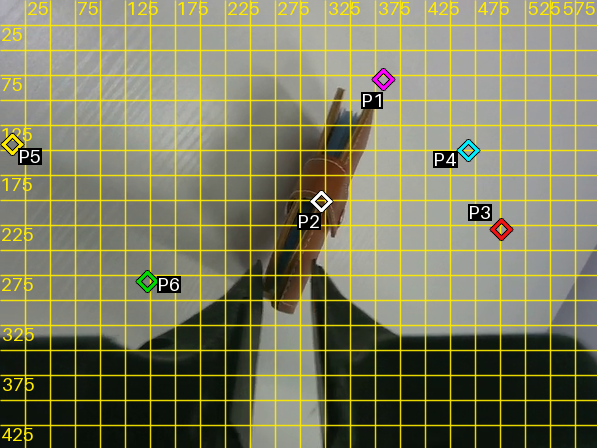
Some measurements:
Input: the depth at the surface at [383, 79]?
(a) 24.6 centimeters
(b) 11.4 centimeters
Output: a
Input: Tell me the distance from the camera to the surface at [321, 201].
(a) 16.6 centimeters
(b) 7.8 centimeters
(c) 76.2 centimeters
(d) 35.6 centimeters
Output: a
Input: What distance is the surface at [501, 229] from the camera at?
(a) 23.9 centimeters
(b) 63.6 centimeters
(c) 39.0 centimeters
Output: c
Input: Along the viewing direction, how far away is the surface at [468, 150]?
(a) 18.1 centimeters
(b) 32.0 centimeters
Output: b
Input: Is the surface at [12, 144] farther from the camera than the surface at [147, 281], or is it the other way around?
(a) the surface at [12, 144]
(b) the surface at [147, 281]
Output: b
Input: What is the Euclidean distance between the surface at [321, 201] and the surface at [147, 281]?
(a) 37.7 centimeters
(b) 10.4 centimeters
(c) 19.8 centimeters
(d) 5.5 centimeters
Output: b
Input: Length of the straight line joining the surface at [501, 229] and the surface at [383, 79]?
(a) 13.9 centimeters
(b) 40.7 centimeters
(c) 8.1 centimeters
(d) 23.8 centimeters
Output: d
